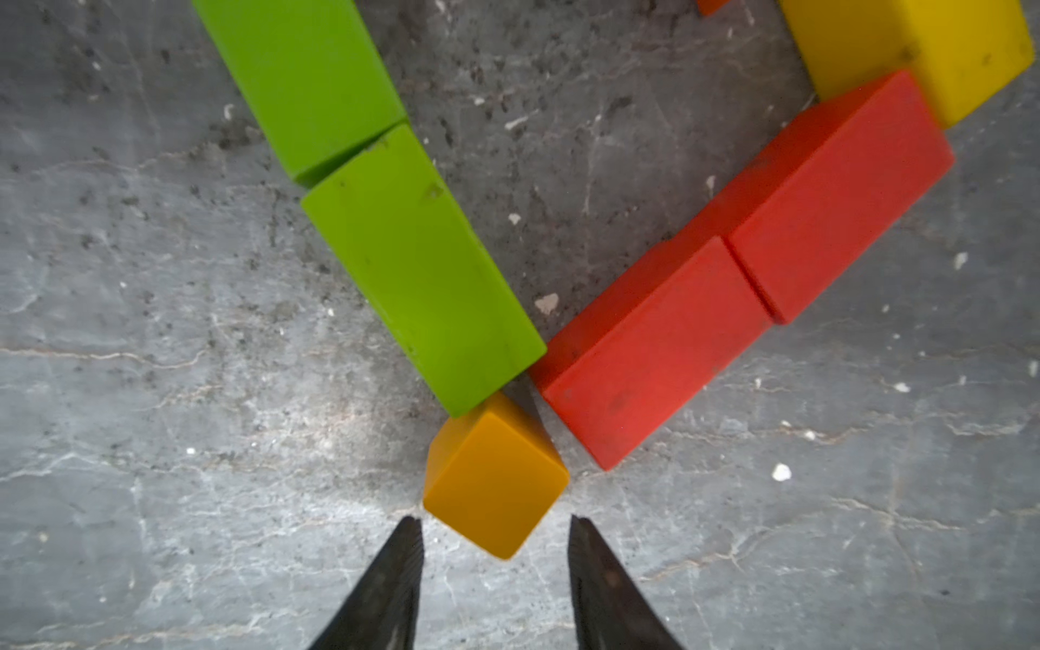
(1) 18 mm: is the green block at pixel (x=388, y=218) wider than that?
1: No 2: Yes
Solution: 2
